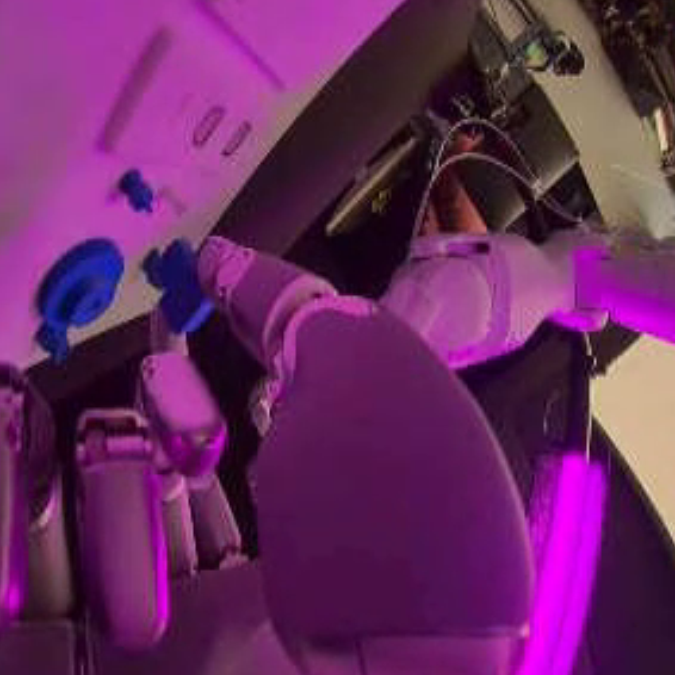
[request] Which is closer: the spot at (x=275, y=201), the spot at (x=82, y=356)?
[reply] spot at (x=82, y=356)
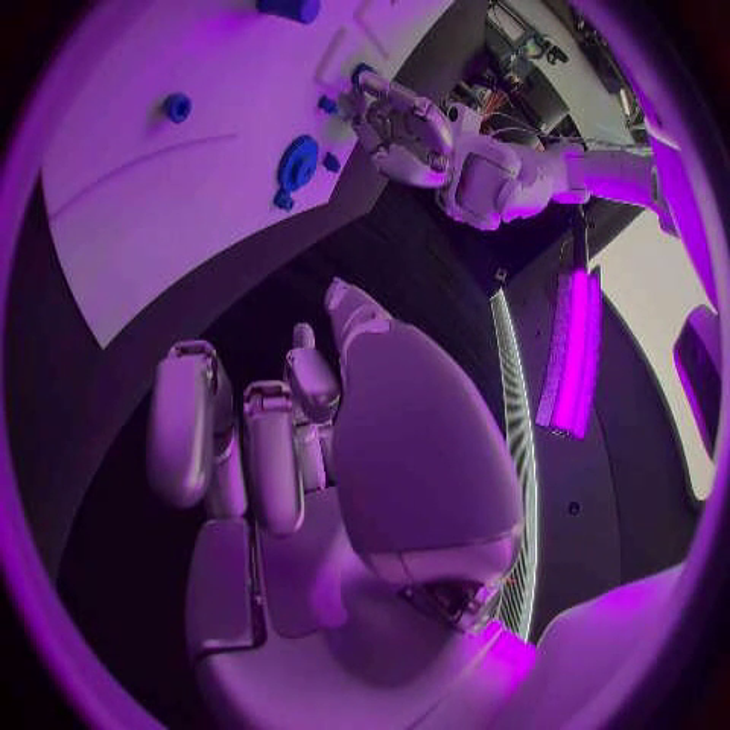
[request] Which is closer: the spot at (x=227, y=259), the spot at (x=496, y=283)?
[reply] spot at (x=227, y=259)
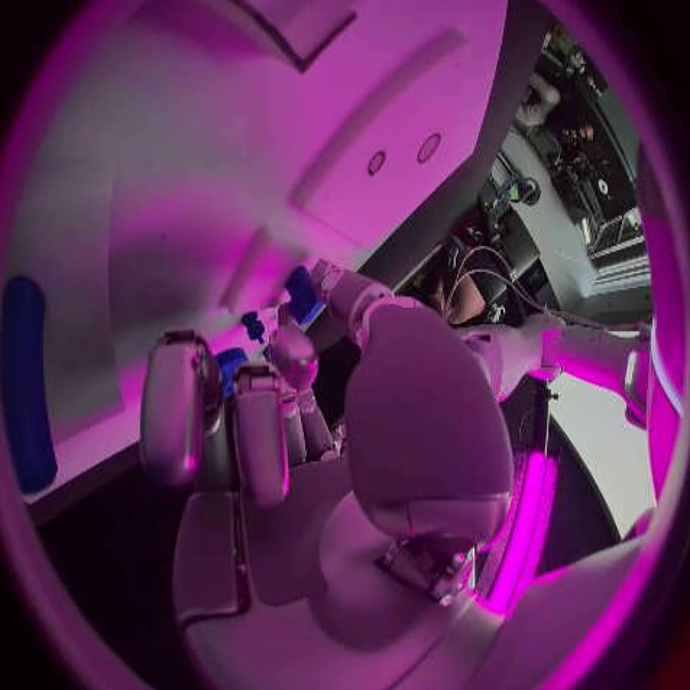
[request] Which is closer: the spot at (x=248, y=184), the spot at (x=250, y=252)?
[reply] spot at (x=248, y=184)
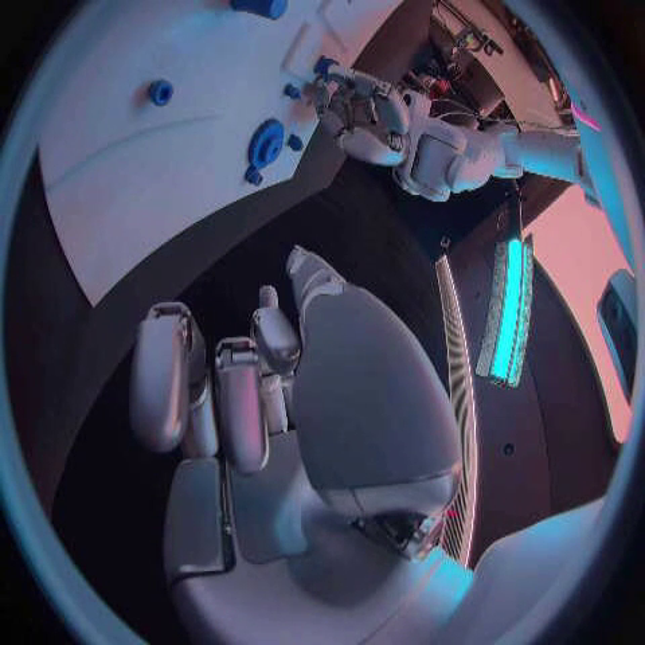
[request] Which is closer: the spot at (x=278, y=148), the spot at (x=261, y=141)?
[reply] spot at (x=261, y=141)
